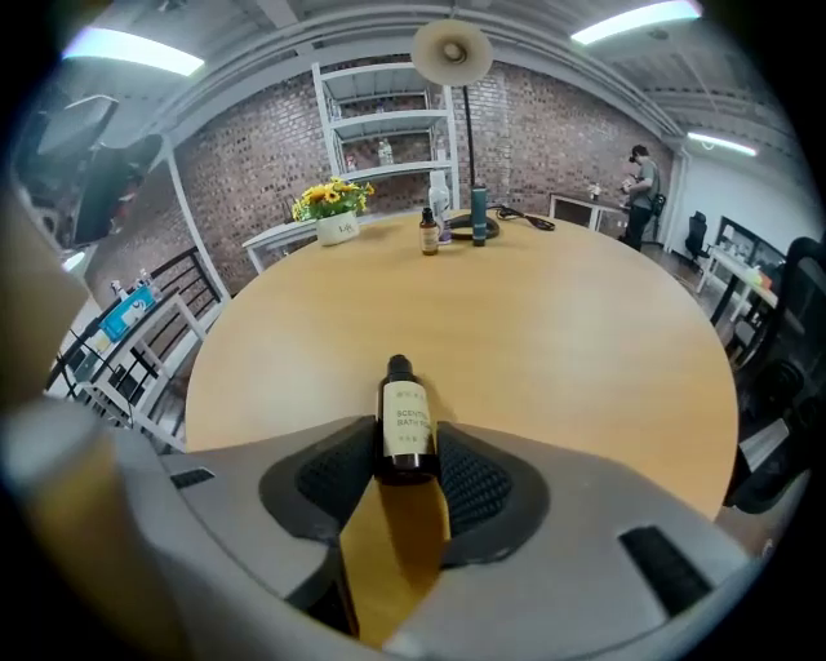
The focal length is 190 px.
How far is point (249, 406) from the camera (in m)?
0.145
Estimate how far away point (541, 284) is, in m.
0.235
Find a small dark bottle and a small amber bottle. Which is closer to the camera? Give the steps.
Small dark bottle: pixel (405, 451), depth ≈ 8.9 cm
Small amber bottle: pixel (429, 230), depth ≈ 32.0 cm
Depths: 8.9 < 32.0
Closer: small dark bottle
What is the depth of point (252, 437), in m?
0.121
